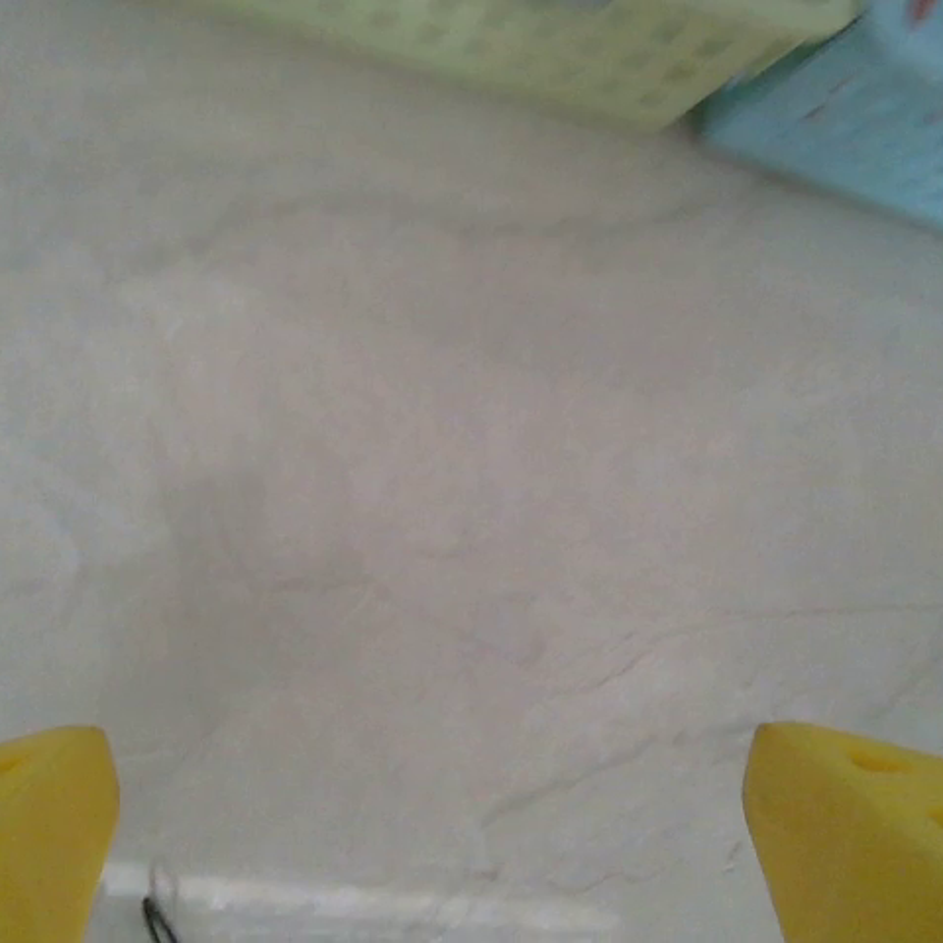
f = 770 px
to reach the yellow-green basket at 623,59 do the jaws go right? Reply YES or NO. YES
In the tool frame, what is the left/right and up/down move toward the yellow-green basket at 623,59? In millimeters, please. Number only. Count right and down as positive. [58, -83]
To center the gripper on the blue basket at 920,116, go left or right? right
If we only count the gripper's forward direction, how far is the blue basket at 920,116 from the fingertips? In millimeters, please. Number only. 182
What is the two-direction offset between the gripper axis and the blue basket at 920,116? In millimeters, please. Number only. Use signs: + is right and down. [147, -68]
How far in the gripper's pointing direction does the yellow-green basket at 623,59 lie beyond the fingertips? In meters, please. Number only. 0.185
